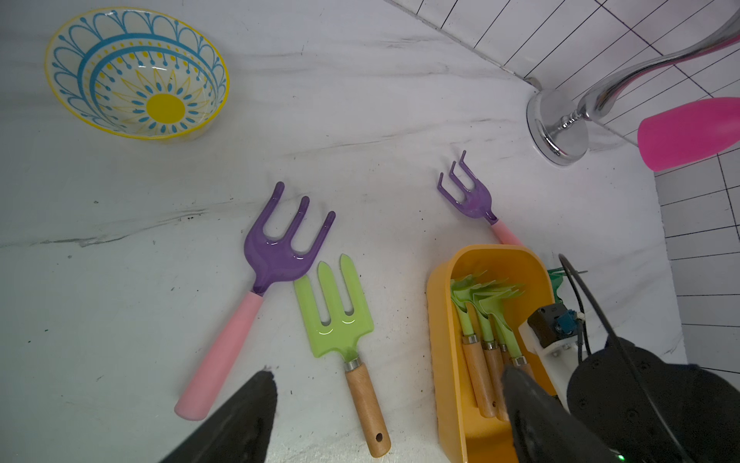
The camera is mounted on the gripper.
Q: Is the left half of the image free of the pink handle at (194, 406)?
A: no
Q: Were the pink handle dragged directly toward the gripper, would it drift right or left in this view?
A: right
